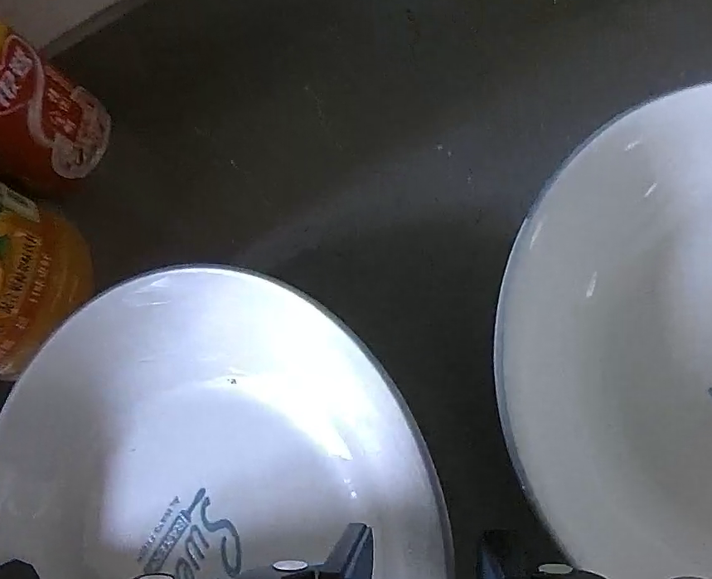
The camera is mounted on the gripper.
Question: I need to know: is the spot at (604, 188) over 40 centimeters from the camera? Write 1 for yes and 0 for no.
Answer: 0

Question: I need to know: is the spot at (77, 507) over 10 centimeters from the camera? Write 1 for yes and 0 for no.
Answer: 1

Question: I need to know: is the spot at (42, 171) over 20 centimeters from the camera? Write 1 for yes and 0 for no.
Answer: 1

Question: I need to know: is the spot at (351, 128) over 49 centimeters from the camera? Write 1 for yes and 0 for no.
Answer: 0

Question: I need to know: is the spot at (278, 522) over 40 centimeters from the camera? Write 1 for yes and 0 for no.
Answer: 0

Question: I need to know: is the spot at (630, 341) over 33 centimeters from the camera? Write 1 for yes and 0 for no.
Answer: 0

